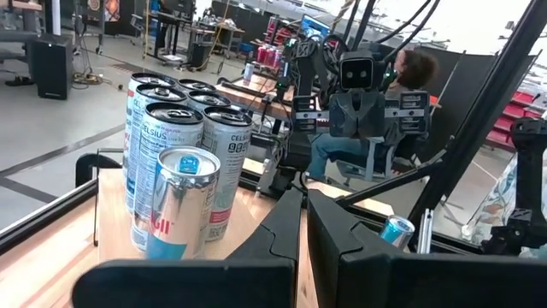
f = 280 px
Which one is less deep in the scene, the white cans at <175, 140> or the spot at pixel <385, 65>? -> white cans at <175, 140>
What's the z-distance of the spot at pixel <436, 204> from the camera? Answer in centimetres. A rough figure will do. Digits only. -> 70
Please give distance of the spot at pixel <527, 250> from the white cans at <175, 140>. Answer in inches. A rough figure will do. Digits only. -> 37
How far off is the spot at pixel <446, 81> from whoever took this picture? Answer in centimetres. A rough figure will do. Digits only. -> 405
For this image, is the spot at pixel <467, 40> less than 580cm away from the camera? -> yep
